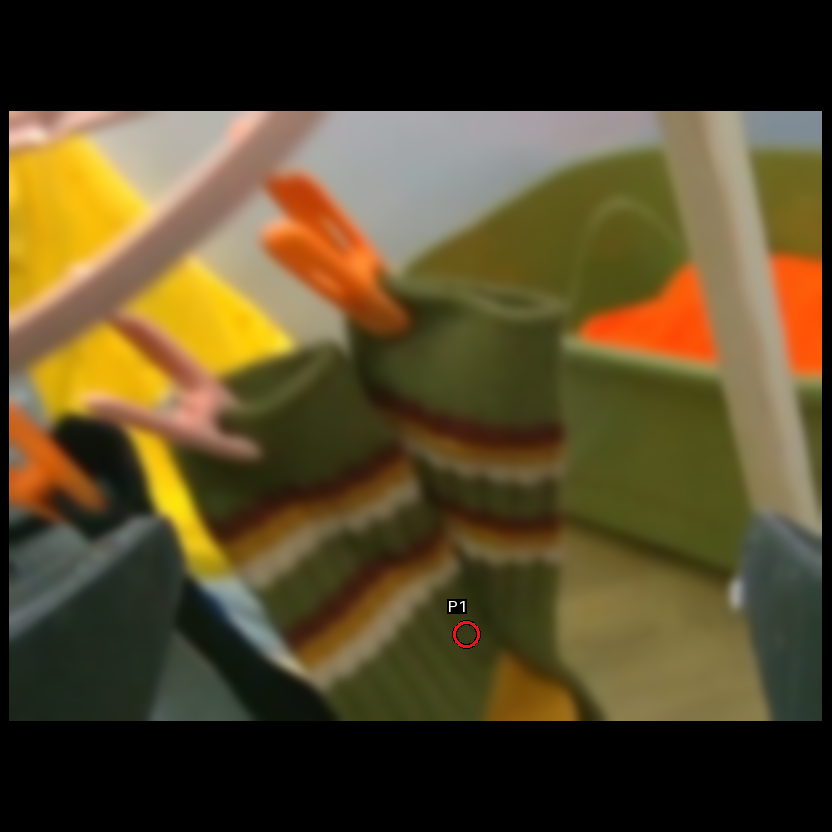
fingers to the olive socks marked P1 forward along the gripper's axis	9.8 cm
